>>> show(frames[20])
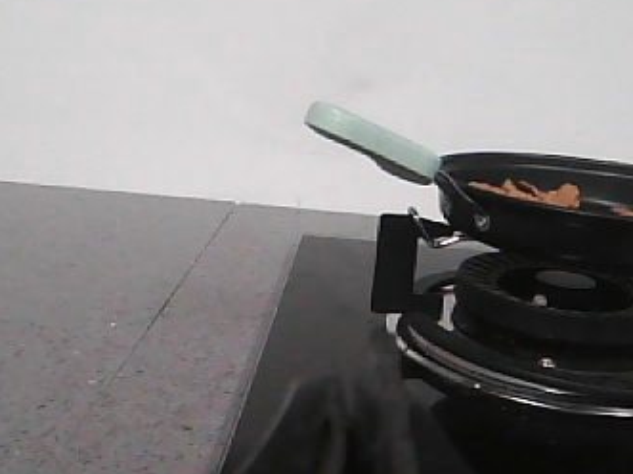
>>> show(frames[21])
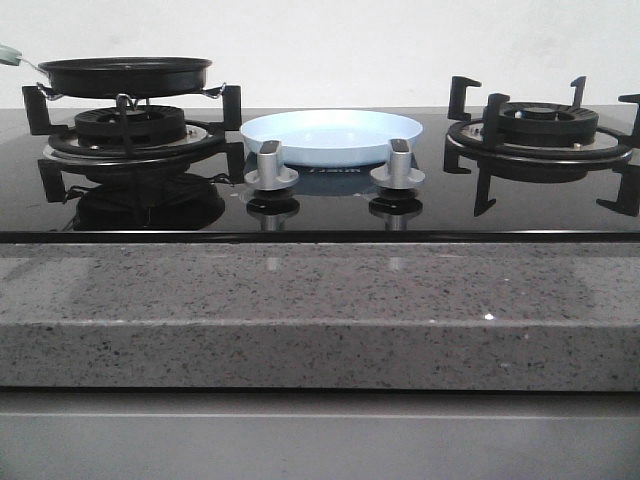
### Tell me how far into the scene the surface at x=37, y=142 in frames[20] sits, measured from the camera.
75.4cm.

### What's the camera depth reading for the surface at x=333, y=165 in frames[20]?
74.4cm.

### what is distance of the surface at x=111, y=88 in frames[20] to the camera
73.8cm.

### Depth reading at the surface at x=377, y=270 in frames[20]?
45.4cm.

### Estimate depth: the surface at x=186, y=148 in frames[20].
74.8cm.

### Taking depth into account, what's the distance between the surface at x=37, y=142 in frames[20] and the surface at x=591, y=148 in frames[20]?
43.6cm.

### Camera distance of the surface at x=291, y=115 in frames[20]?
73.5cm.

